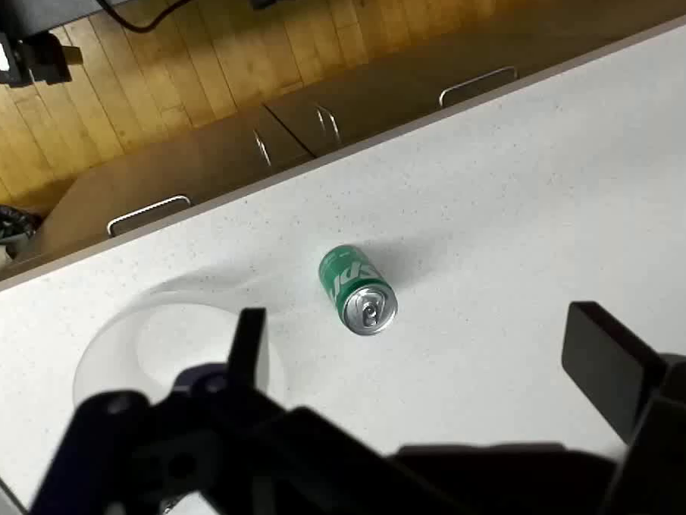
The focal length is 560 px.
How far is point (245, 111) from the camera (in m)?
1.22
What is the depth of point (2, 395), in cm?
58.0
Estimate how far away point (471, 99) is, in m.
0.60
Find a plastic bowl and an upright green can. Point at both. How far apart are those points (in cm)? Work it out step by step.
Plastic bowl: at (167, 343), depth ≈ 60.1 cm
Upright green can: at (356, 288), depth ≈ 50.9 cm
Offset in the image plane ≈ 20.7 cm
Depth offset = 60.1 - 50.9 = 9.2 cm
Distance = √(offset in the image plane² + depth offset²) = √(20.7² + 9.2²) = 22.7 cm
